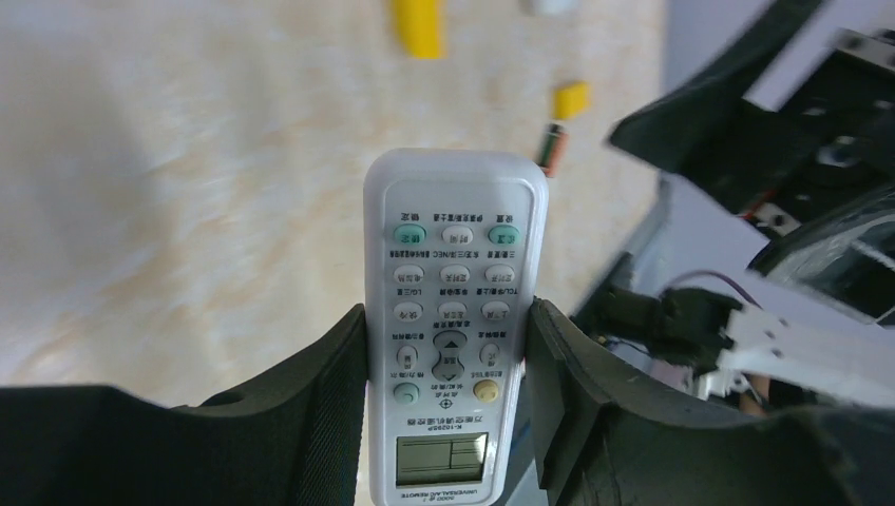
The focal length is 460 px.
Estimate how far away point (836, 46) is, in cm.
20.8
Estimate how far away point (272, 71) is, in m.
0.197
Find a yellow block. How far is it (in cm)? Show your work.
Location: (418, 21)
Opposite edges: (398, 30), (439, 27)
Size in the image = √((439 − 398)² + (30 − 27)²) = 41 px
True size ≈ 2.3 cm
Distance from the camera = focal length × true size / size in the image = 460 × 2.3 / 41 = 25.8 cm
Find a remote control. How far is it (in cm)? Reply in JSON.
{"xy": [455, 202], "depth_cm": 11.7}
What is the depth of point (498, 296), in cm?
12.7
